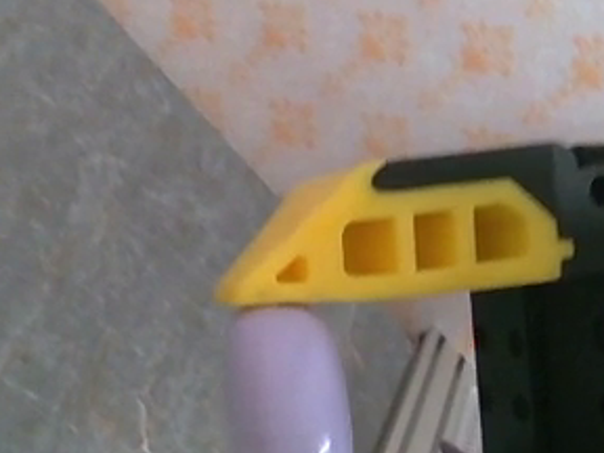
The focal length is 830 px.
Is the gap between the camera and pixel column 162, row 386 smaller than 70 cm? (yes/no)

Yes.

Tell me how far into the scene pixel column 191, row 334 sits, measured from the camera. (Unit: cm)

The distance from the camera to pixel column 191, row 334 is 58 cm.

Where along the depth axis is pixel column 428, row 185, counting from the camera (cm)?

Looking through the camera, pixel column 428, row 185 is about 15 cm away.

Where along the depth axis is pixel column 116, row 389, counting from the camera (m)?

The distance between the lens and pixel column 116, row 389 is 0.50 m.

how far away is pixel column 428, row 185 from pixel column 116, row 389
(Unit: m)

In the real scene, pixel column 116, row 389 and pixel column 428, row 185 are separated by 0.39 m, point to point.

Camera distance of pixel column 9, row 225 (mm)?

The distance from the camera to pixel column 9, row 225 is 516 mm.

